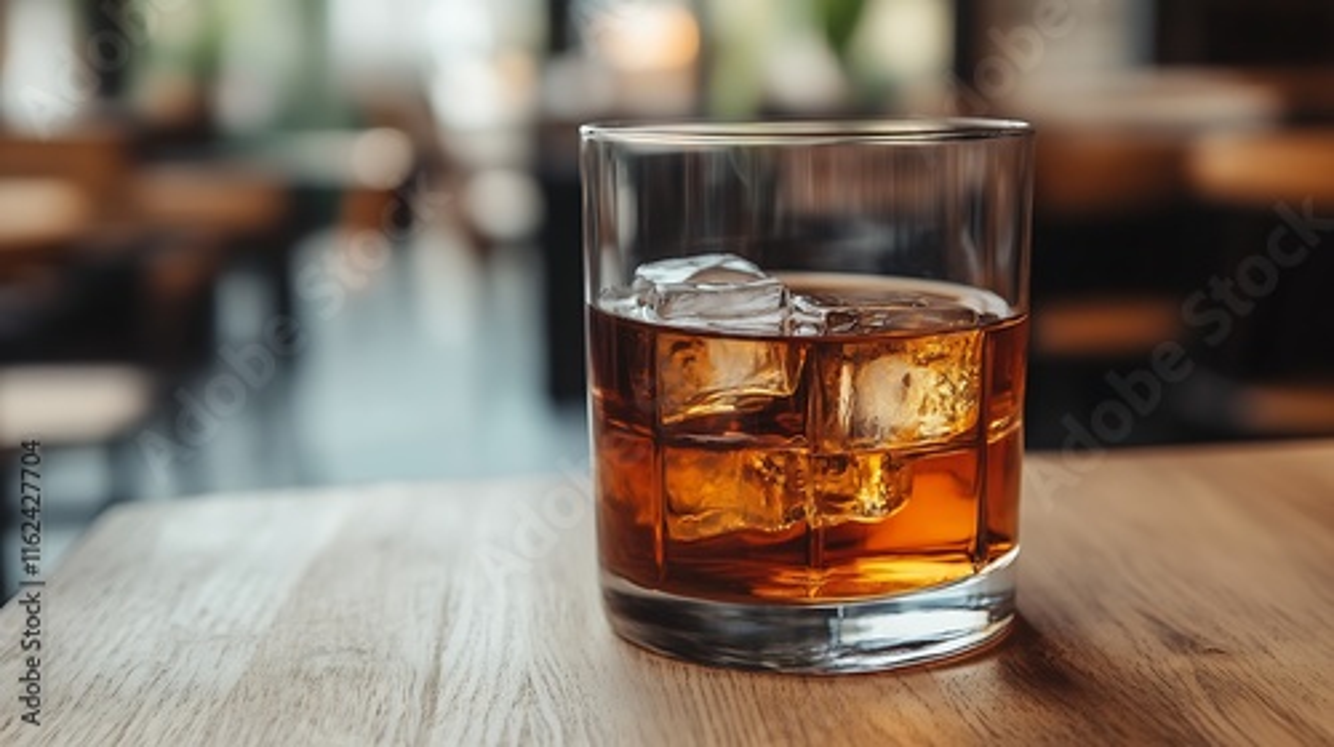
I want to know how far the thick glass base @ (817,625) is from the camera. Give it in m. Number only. 0.424
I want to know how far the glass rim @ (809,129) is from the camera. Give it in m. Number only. 0.447
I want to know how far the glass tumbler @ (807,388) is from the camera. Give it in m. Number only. 0.424
